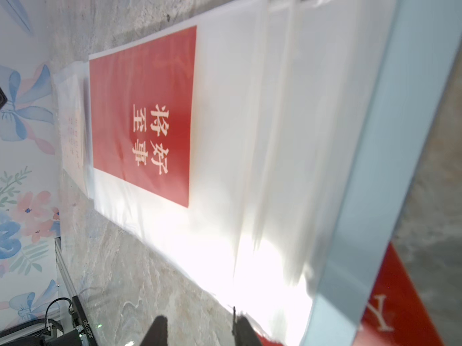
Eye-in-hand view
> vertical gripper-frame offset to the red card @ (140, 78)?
Up: 9 cm
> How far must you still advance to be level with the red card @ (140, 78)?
12 cm
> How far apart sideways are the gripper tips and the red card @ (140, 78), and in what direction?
Left: 5 cm
